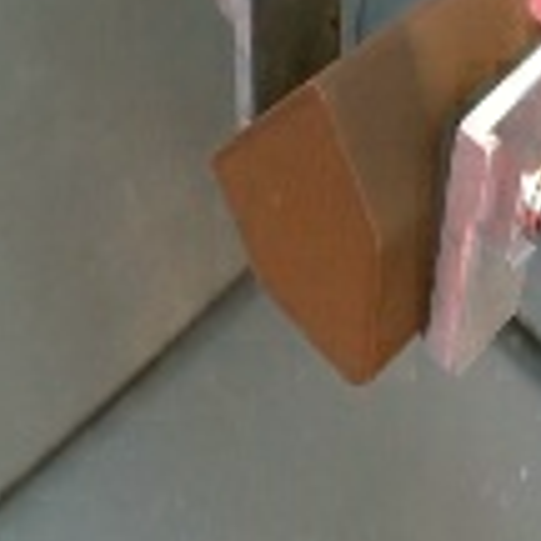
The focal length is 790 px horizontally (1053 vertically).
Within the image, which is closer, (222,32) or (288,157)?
(288,157)

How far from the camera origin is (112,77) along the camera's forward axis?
12.46 inches

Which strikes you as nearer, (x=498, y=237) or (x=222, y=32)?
(x=498, y=237)

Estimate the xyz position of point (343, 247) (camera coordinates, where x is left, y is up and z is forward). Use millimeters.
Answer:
(-12, 2, 124)

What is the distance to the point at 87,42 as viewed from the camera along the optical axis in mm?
312

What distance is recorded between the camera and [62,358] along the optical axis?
0.998 feet

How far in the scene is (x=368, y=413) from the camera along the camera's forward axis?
0.318 metres

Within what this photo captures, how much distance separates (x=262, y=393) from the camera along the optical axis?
32.3 cm

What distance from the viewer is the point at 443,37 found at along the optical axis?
0.424 ft

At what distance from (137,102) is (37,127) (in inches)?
1.60

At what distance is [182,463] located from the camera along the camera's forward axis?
30.6cm

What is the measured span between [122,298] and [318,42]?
18.7cm

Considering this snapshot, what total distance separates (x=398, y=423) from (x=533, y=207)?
211 millimetres

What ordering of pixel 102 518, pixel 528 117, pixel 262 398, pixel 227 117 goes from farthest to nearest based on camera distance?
pixel 227 117, pixel 262 398, pixel 102 518, pixel 528 117

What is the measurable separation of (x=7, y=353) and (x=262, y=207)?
0.186m

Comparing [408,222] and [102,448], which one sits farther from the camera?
[102,448]

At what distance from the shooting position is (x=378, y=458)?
0.307m

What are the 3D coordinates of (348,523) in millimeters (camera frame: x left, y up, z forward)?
(-30, -72, 292)

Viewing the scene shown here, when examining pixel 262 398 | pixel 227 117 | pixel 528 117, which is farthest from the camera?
pixel 227 117

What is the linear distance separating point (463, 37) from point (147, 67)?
21.2cm

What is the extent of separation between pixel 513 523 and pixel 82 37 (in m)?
0.215

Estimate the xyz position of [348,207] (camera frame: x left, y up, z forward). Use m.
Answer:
(-0.012, 0.007, 0.121)

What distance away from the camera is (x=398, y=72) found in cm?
12.4
